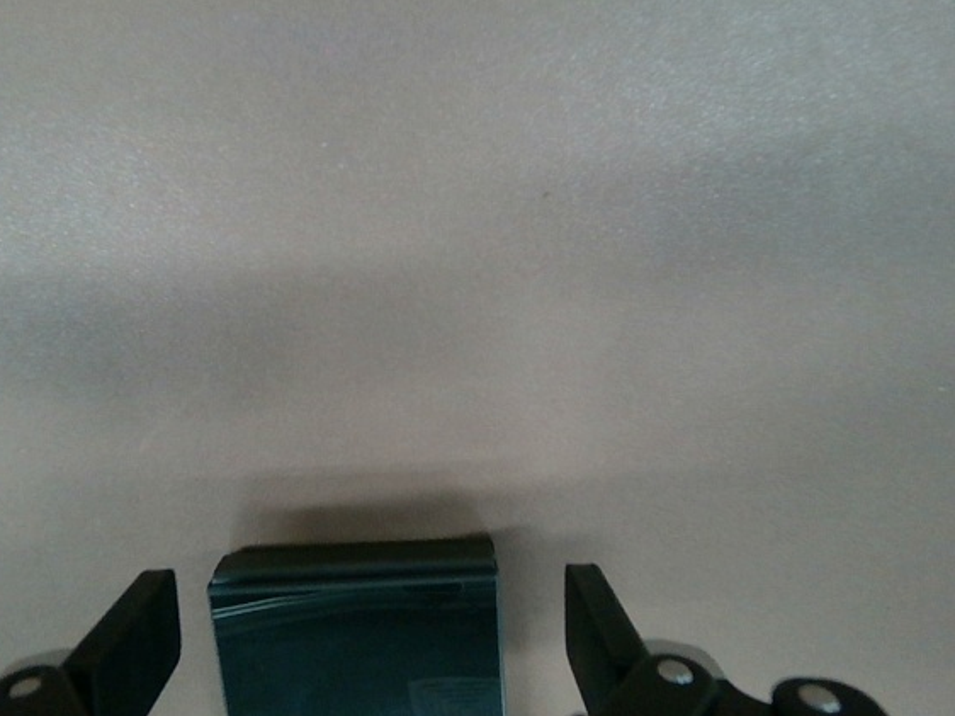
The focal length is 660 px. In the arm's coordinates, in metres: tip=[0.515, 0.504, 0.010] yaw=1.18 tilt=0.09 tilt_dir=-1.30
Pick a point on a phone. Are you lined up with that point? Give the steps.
Phone: pixel (357, 645)
Where the gripper would land: (372, 578)
Offset right in the image ≈ -0.003 m
Offset up in the image ≈ -0.012 m
Image right, in the arm's axes = (cos(yaw), sin(yaw)) = (cos(1.18), sin(1.18)) = (0.381, 0.925)
Image up, in the arm's axes = (-sin(yaw), cos(yaw)) = (-0.925, 0.381)
Move = offset right * image right + offset up * image up = -0.003 * (0.381, 0.925) + (-0.012) * (-0.925, 0.381) = (0.010, -0.007) m
Goal = tip + move = (0.515, 0.504) + (0.010, -0.007) = (0.525, 0.497) m
Length of the move = sqrt(0.010^2 + (-0.007)^2) = 0.012 m
Lined up (within 0.02 m)? 0.012 < 0.02, so yes
